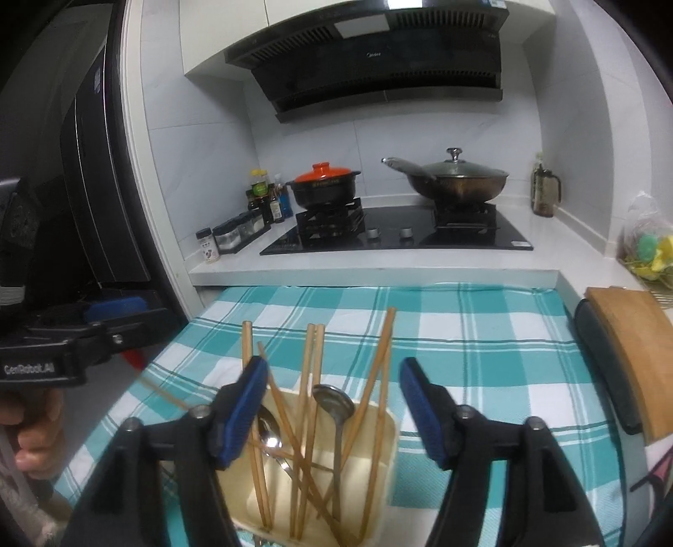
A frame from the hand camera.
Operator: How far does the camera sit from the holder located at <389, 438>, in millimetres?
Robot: 163 millimetres
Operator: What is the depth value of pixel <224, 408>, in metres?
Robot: 0.080 metres
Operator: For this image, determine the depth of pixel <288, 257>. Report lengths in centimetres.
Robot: 68.4 centimetres
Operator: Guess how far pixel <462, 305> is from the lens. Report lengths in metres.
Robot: 0.459 metres
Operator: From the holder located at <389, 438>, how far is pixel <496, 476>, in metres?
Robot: 0.171 metres
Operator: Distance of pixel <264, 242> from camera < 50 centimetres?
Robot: no
